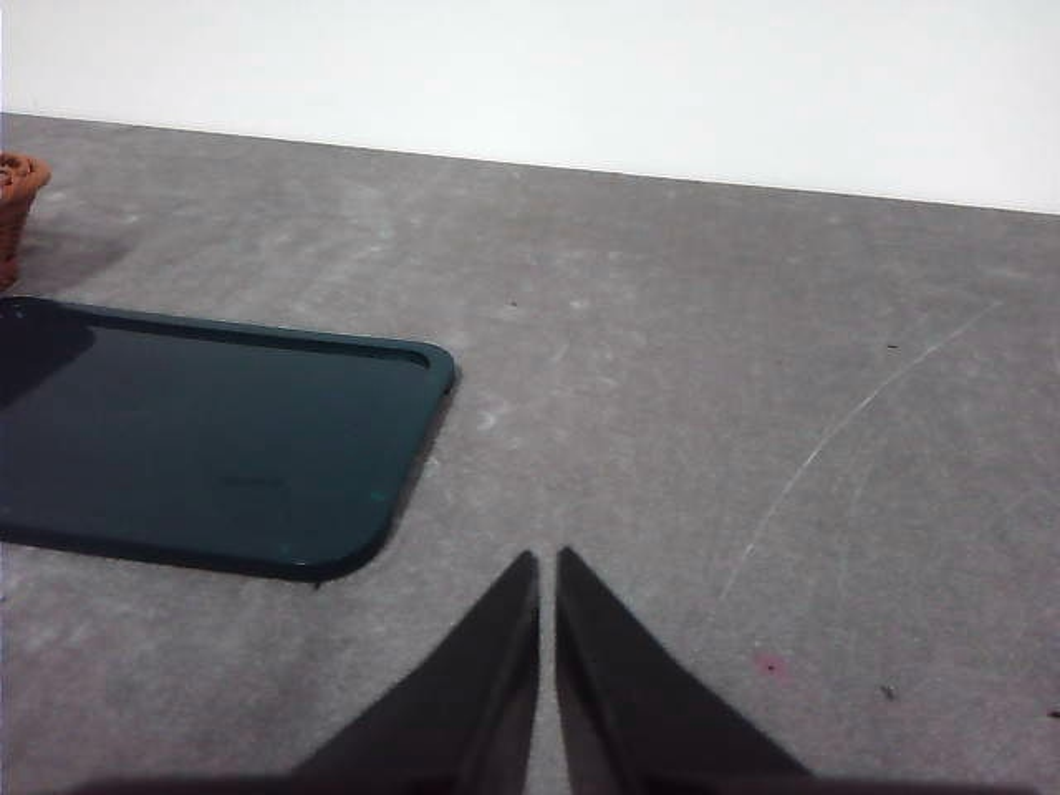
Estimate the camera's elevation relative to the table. 0.209 m
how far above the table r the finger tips 0.116 m
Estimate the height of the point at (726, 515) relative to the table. 0.000 m
